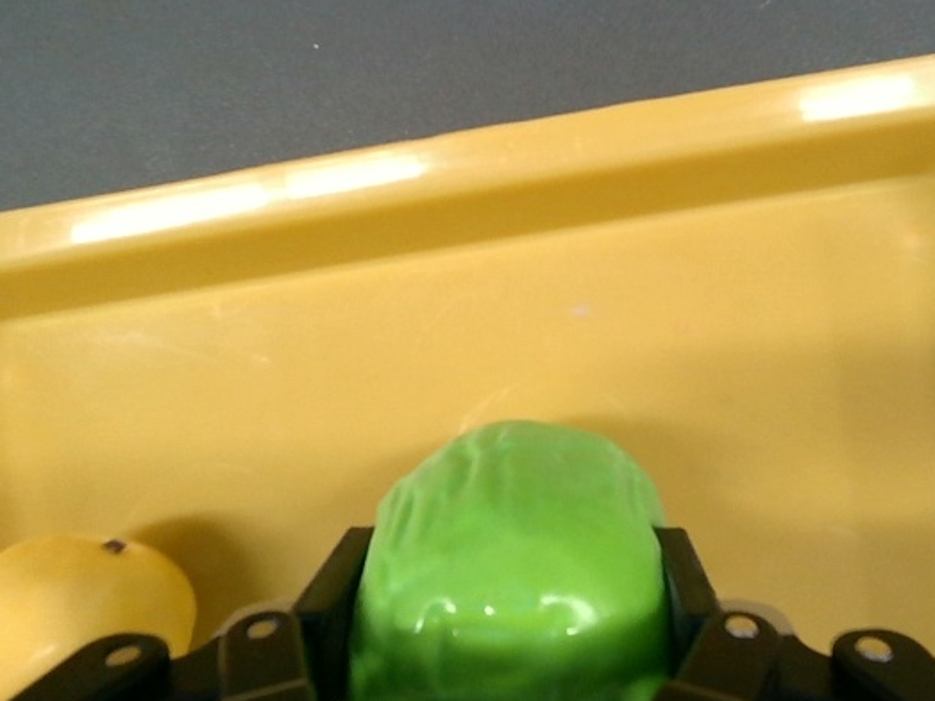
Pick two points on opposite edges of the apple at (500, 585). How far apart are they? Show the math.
True span ≈ 5.9 cm
Edges: (360, 585), (665, 585)
Span in pixels = 665 − 360 = 305 px
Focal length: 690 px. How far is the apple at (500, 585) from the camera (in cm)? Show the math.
Distance from the camera = focal length × true span / span in pixels = 690 × 5.9 / 305 = 13.3 cm
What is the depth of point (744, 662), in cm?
10.4
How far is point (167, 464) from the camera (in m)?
0.193
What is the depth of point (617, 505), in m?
0.145
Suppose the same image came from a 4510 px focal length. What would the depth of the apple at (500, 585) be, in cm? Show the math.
Distance from the camera = focal length × true span / span in pixels = 4510 × 5.9 / 305 = 87.2 cm
